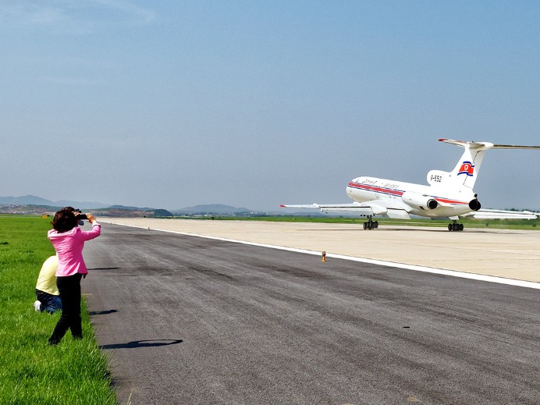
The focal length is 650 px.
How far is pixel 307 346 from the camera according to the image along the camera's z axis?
30.1 ft

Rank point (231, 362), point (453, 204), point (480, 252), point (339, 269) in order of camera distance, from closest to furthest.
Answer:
point (231, 362) < point (339, 269) < point (480, 252) < point (453, 204)

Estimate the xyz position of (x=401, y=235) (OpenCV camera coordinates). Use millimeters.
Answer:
(10741, 2687, 52287)

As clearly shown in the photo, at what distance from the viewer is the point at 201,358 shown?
28.2 ft

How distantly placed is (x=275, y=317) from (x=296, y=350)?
2.86 metres

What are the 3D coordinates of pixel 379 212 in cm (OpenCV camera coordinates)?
(1143, 107, 6686)

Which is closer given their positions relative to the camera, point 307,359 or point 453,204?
point 307,359

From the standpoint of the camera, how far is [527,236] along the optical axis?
161ft

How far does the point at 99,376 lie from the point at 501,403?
14.6 feet

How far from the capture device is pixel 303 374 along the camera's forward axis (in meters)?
7.61

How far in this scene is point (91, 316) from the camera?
12.4m

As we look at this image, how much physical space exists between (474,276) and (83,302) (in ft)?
36.9

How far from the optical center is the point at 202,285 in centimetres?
1733

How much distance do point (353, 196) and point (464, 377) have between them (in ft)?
220

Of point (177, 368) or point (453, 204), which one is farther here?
point (453, 204)

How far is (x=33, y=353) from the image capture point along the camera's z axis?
8.76 metres

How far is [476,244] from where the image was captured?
124ft

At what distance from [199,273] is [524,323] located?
1170cm

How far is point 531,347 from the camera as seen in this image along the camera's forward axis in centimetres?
890

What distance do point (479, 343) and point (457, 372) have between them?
1.84 metres

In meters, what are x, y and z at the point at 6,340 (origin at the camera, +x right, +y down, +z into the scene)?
(-3.73, 1.96, 9.57)

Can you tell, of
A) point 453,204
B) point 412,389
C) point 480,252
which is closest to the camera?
point 412,389

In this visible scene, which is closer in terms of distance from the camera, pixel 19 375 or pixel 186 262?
pixel 19 375
